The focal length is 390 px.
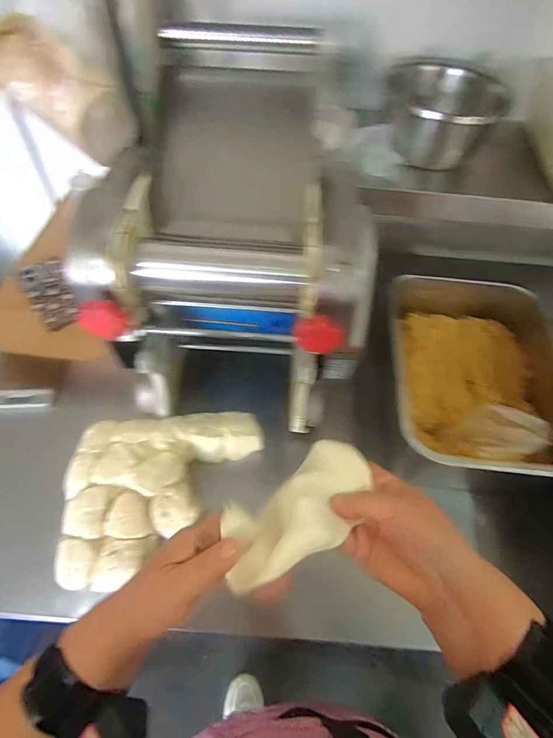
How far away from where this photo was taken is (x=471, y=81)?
0.570 m

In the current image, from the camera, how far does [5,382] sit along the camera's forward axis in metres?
0.670

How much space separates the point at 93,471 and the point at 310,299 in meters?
0.399

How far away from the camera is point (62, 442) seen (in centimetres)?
66.1

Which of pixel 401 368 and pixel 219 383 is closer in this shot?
pixel 401 368

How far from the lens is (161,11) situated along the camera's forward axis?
0.599 m

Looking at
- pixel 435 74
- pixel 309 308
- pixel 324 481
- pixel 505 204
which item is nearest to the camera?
pixel 324 481

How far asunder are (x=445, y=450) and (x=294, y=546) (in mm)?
281

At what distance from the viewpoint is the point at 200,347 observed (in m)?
0.595

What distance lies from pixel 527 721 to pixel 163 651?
1153 millimetres

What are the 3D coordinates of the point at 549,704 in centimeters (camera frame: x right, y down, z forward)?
(16.0, 19.7, 22.7)

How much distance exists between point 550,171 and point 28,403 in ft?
2.994

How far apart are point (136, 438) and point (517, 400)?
600 mm

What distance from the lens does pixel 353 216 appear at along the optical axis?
16.27 inches

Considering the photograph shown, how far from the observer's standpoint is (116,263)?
0.372 m

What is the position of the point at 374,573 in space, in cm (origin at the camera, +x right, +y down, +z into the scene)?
(7.6, 15.9, 30.1)

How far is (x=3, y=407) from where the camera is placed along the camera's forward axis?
0.638 m

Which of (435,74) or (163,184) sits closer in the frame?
(163,184)

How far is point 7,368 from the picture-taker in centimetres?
67.2

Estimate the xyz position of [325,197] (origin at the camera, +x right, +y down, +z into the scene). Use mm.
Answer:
(54, -188, 423)

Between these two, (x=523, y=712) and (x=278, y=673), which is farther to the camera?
(x=278, y=673)

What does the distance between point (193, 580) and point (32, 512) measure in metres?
0.467

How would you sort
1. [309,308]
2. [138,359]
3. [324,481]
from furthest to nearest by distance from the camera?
[138,359], [309,308], [324,481]
